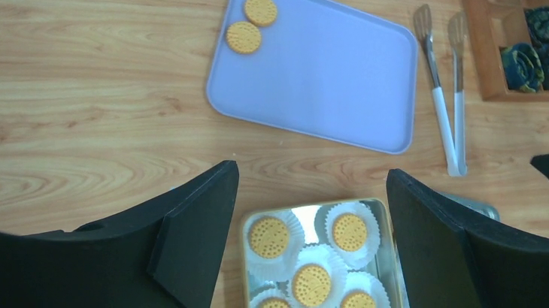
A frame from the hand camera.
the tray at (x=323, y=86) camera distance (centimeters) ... 48.2
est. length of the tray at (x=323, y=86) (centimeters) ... 31.4
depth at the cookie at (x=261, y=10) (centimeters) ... 46.9
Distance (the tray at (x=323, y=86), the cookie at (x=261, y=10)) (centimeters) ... 14.1
